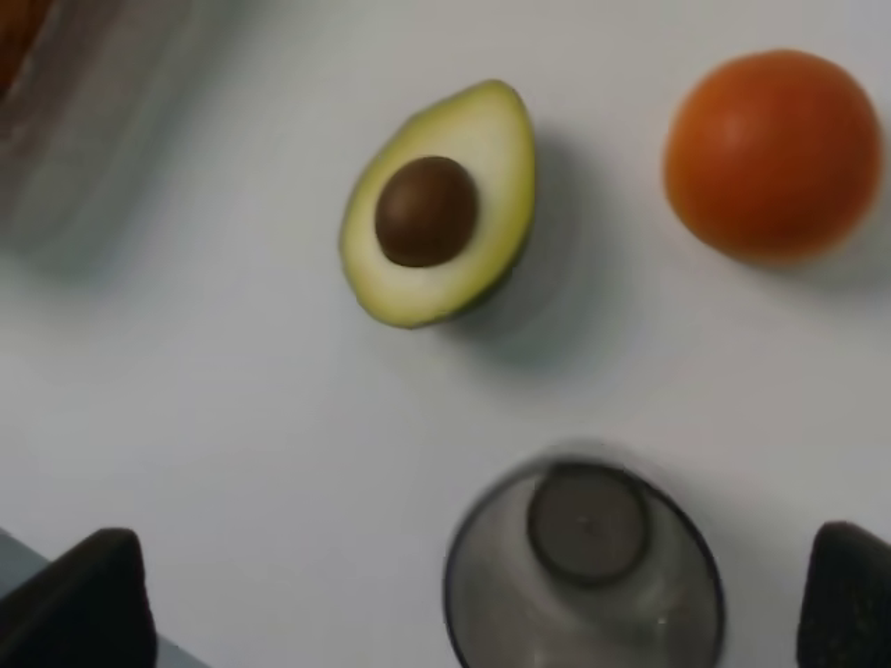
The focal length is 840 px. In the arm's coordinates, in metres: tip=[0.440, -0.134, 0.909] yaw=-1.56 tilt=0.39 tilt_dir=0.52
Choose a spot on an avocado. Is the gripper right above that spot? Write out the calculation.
Avocado: pixel (437, 219)
Spot straight below the gripper: (557, 396)
Offset right in the image ≈ -0.036 m
Offset up in the image ≈ 0.062 m
Image right, in the arm's axes = (cos(yaw), sin(yaw)) = (cos(-1.56), sin(-1.56)) = (0.011, -1.000)
Image up, in the arm's axes = (-sin(yaw), cos(yaw)) = (1.000, 0.011)
Move = offset right × image right + offset up × image up = -0.036 × (0.011, -1.000) + 0.062 × (1.000, 0.011) = (0.062, 0.037) m
New position = tip + move = (0.440, -0.134) + (0.062, 0.037) = (0.502, -0.097) m
Distance to move = √(0.062² + 0.037²) = 0.072 m
Lined up (within 0.02 m)? 0.072 ≥ 0.02, so no
